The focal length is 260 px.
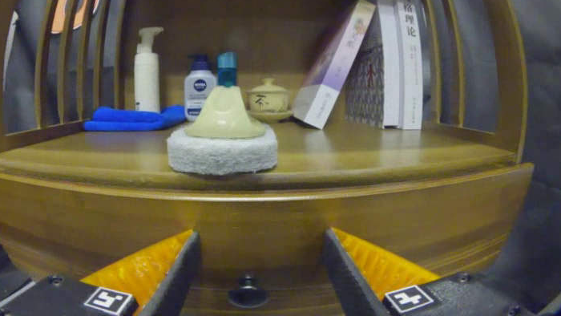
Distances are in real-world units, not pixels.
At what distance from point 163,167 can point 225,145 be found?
4.7cm

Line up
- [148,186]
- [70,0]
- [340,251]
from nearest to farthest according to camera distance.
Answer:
[340,251] → [148,186] → [70,0]

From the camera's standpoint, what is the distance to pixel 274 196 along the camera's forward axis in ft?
0.463

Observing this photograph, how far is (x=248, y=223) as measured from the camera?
140mm

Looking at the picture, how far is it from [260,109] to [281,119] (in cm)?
3.9

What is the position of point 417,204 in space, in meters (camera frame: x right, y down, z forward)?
(0.091, 0.037, 0.151)

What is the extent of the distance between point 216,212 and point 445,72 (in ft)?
1.139

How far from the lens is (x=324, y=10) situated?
43.1 centimetres

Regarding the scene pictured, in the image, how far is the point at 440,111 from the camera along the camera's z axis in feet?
1.006

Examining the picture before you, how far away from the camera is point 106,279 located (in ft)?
0.258

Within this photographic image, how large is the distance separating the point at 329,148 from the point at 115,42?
0.466 meters

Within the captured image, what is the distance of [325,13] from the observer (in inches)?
17.03

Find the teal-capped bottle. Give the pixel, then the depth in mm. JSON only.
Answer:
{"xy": [227, 69], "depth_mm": 413}

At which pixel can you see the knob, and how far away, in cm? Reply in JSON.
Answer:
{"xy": [248, 291], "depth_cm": 14.2}

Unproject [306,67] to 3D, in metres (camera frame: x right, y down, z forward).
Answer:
(0.052, -0.195, 0.463)

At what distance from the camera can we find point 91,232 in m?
0.131

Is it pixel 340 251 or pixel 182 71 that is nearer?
pixel 340 251

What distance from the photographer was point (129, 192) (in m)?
0.135

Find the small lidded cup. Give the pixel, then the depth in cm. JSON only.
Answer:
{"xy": [268, 97], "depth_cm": 40.1}

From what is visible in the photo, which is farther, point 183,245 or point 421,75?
point 421,75
